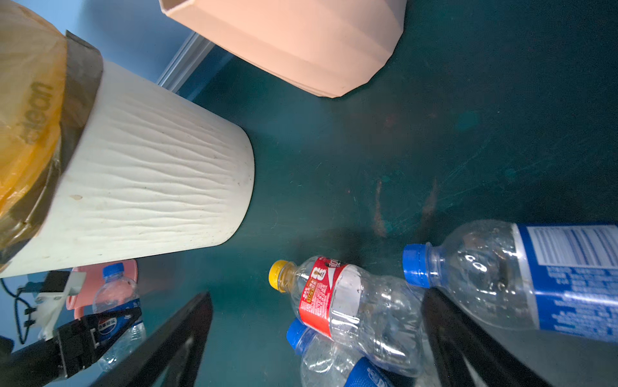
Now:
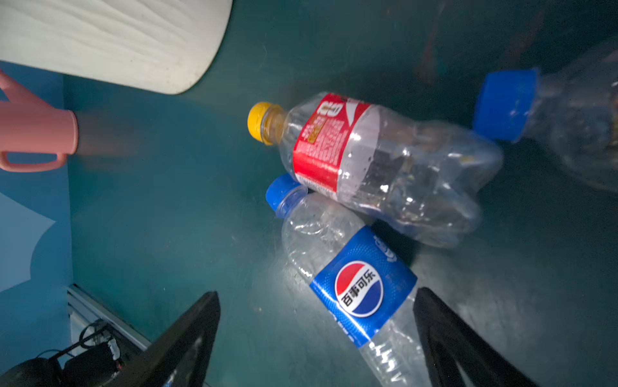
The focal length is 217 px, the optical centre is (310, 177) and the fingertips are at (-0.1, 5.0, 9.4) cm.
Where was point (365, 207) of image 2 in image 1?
[352, 347]
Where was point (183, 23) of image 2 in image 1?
[224, 208]
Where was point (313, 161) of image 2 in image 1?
[312, 316]
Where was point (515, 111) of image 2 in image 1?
[420, 272]
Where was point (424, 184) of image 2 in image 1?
[384, 328]
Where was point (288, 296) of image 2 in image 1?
out of view
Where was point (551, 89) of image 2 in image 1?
[438, 256]
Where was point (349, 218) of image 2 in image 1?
[346, 356]
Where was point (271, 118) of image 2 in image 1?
[284, 274]
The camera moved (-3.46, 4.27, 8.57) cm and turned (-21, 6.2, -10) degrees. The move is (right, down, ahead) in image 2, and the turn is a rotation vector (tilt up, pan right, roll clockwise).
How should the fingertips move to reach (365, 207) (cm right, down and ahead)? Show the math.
Same point in image 1: (352, 347)
Lens distortion: small
Without the rotation = (352, 347) rotated by (21, -6.2, 10) degrees = (304, 245)
Shift in x = 304 - 365 = -61 px
Pixels from centre = 304 - 310 = -6 px
Depth = (focal length · move right - pixels from centre · move ahead) / shift = (217 · (-3.46) - (-6) · 8.57) / (-61) = (-750.82 - (-51.42)) / (-61) = -699.4 / (-61) = 11.5 cm
Right of the camera = (x - centre x) · depth / focal length = (365 - 310) · 11.5 / 217 = 2.9 cm
Down from the camera = (y - centre y) · depth / focal length = (207 - 177) · 11.5 / 217 = 1.6 cm
From the fingertips = (right, down, depth) - fingertips = (2.9, 1.6, 11.5) - (-0.1, 5.0, 9.4) = (3.0, -3.4, 2.1) cm
Between the fingers? no
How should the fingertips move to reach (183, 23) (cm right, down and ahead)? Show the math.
Same point in image 1: (224, 208)
Lens distortion: small, but non-square pixels can throw off triangulation
Depth ≈ 20.7 cm
Right of the camera ≈ -12.1 cm
Down from the camera ≈ -13.7 cm
From the fingertips = (right, down, depth) - fingertips = (-12.1, -13.7, 20.7) - (-0.1, 5.0, 9.4) = (-12.0, -18.7, 11.3) cm
Between the fingers? no
